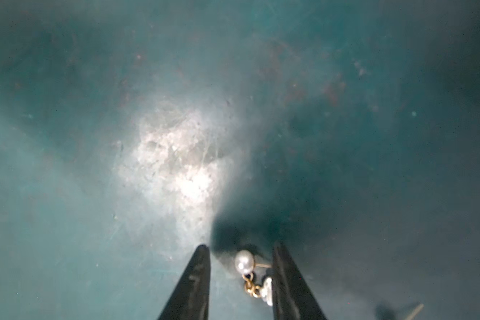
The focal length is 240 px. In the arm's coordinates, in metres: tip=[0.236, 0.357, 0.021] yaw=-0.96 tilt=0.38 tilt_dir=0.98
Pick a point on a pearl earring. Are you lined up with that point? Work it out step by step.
Pearl earring: pixel (244, 260)
Spot straight below the gripper: (244, 247)
Gap right in the image ≈ 0.000 m
Gap up in the image ≈ -0.004 m
Image right, in the arm's axes = (cos(yaw), sin(yaw)) = (cos(-0.96), sin(-0.96)) = (0.574, -0.819)
Image up, in the arm's axes = (-sin(yaw), cos(yaw)) = (0.819, 0.574)
Move = gap right × image right + gap up × image up = 0.000 × (0.574, -0.819) + (-0.004) × (0.819, 0.574) = (-0.003, -0.002) m
Goal = tip + move = (0.236, 0.357) + (-0.003, -0.002) = (0.233, 0.355) m
Distance to move = √((-0.003)² + (-0.002)²) = 0.004 m
Lined up (within 0.02 m)? 0.004 < 0.02, so yes
